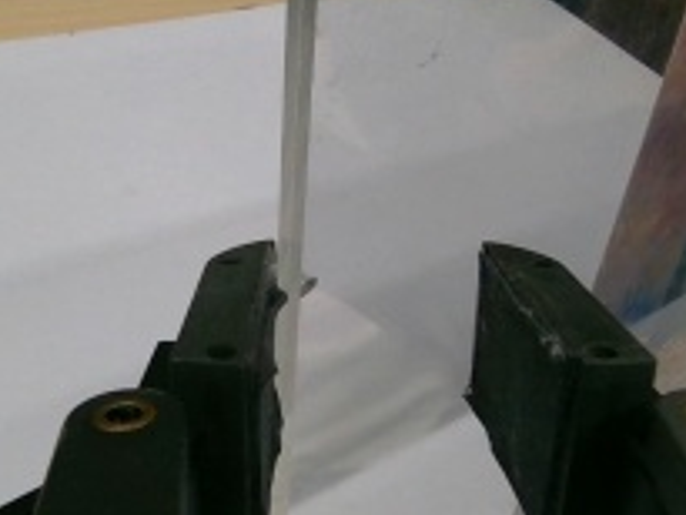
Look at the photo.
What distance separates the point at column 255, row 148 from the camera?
39.6 cm.
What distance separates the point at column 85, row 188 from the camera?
34.4 cm.
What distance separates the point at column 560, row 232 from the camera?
14.0 cm.
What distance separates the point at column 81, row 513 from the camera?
5.9 cm.
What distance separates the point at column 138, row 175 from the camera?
35.9 cm.
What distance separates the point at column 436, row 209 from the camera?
12.8 cm.
